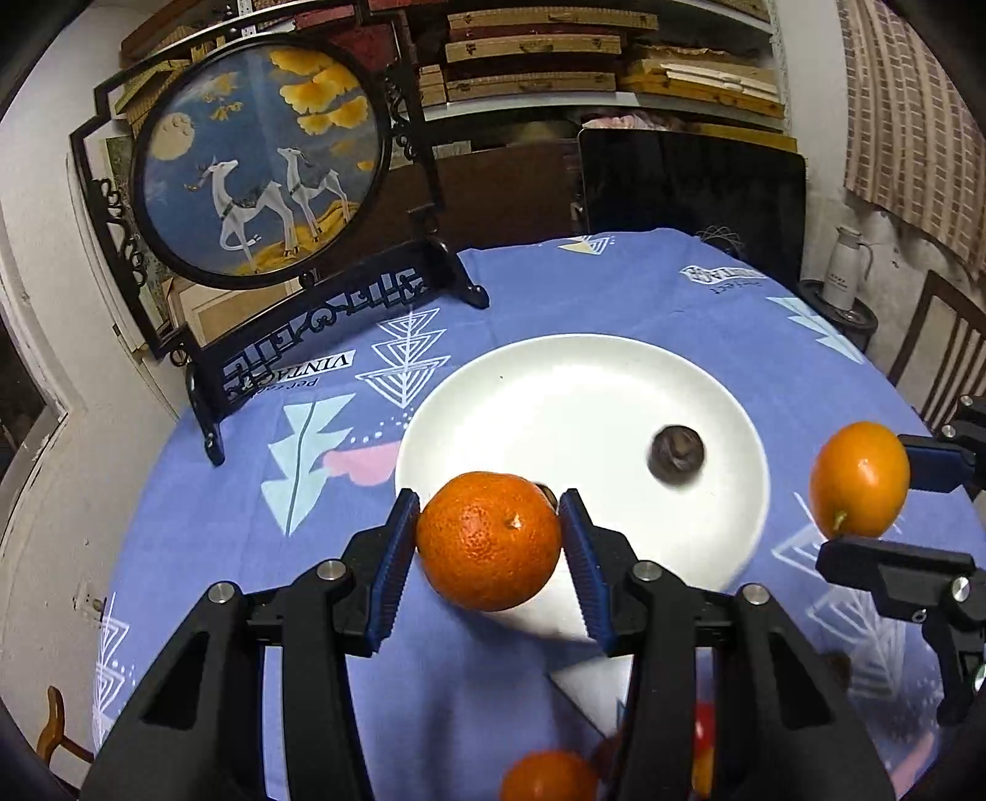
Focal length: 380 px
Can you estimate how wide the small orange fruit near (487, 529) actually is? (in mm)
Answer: about 43 millimetres
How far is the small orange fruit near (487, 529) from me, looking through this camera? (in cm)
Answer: about 10.0 centimetres
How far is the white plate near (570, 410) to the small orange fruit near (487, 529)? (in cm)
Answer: about 21.7 centimetres
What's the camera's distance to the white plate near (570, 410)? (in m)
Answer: about 0.305 metres
